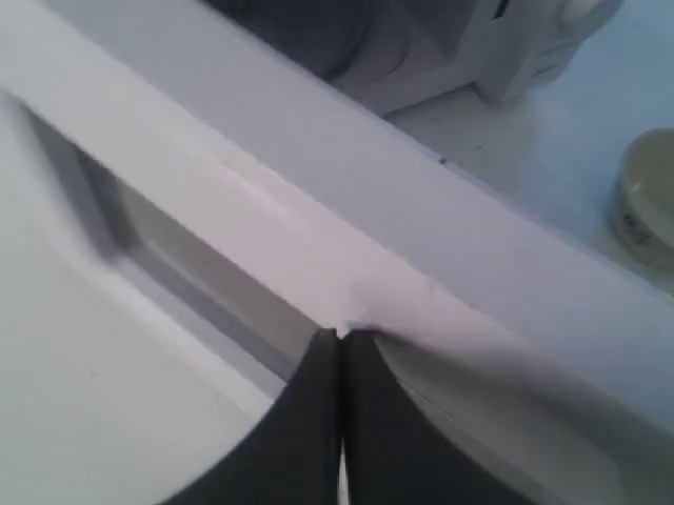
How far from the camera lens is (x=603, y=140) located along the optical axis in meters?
0.481

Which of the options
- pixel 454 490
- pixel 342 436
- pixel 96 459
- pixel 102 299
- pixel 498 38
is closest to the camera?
pixel 454 490

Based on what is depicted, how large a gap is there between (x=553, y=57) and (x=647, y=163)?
11.4 centimetres

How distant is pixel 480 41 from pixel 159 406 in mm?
339

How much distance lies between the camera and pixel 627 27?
0.588 meters

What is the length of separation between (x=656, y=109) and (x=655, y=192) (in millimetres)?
126

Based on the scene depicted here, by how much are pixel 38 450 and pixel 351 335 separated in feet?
0.872

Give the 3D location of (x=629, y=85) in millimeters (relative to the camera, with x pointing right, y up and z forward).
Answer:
(297, 145, 529)

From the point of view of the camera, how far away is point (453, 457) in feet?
0.229

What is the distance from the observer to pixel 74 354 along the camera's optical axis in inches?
12.69

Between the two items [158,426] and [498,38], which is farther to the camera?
[498,38]

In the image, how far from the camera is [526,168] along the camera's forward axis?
45.1 centimetres

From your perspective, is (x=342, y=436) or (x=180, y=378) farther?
(x=180, y=378)

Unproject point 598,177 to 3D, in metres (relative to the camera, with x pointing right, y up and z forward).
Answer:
(0.229, 0.045, 0.455)

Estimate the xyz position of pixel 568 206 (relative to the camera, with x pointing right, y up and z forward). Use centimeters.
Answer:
(19.3, 1.9, 43.2)

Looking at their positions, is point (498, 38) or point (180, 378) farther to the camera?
point (498, 38)

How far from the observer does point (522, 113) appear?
1.610 ft

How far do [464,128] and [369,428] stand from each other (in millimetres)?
426

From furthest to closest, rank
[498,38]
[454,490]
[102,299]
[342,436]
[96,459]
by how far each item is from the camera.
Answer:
[498,38]
[102,299]
[96,459]
[342,436]
[454,490]

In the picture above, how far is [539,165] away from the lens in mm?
455

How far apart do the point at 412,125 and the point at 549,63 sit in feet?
0.397

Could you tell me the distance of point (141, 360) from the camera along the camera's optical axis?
324 millimetres

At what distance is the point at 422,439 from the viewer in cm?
7.4
